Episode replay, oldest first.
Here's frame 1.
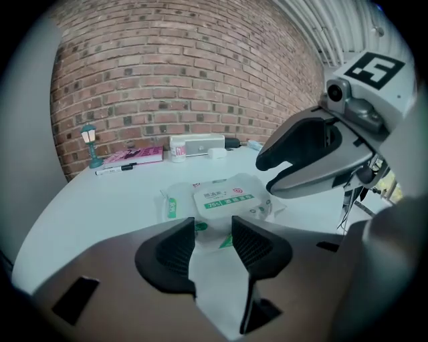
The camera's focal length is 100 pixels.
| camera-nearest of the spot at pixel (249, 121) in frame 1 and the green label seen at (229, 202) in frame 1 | The green label seen at (229, 202) in frame 1. |
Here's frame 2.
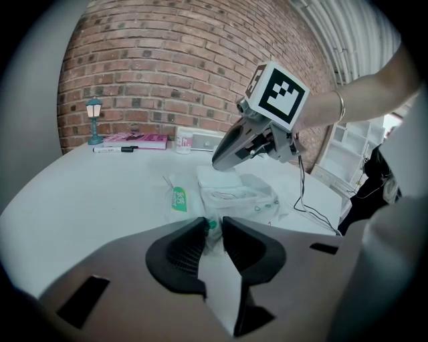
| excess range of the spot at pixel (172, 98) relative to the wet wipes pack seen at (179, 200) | 26.6 cm. |
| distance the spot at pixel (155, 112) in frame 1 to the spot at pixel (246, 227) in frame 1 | 54.2 cm. |
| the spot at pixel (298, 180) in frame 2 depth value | 36.8 cm. |
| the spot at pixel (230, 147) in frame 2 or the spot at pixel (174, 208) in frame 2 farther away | The spot at pixel (230, 147) in frame 2. |
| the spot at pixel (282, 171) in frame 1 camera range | 8.1 cm. |
